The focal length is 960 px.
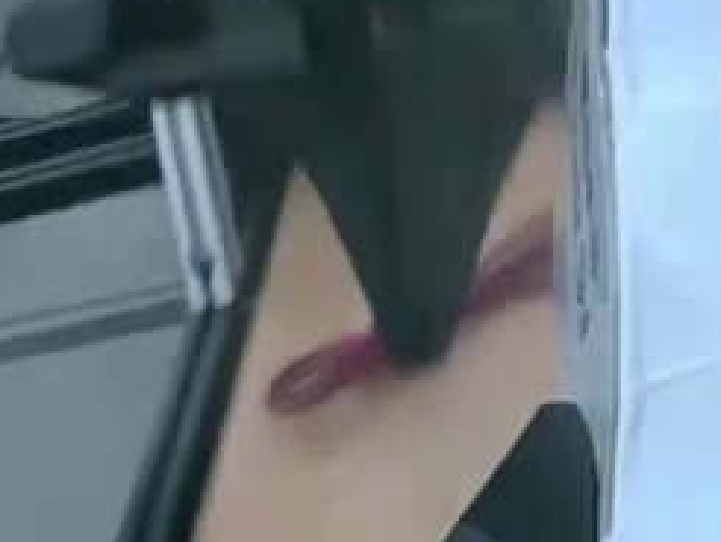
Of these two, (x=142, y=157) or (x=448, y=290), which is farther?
(x=142, y=157)

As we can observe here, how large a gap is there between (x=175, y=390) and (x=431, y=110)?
21.8 cm

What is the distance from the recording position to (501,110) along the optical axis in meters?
0.22

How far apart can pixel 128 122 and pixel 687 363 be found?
48.4cm

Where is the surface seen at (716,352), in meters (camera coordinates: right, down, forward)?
(0.029, 0.007, 0.074)

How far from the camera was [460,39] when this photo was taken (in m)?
0.20

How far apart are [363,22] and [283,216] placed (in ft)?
0.85

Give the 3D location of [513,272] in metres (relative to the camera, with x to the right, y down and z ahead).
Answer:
(0.061, 0.001, 0.372)

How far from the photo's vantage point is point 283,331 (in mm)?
399

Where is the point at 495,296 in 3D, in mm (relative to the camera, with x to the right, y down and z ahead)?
(53, 10, 366)

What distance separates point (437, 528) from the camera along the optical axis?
11.62 inches

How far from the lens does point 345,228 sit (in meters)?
0.22

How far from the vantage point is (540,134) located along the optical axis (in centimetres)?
43.8

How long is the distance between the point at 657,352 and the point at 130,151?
0.47 m

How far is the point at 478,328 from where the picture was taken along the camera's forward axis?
1.173 feet

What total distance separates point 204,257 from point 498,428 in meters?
0.17

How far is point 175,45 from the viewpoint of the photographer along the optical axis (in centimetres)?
22.2

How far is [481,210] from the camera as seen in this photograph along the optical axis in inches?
9.07

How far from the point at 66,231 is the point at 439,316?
1615mm
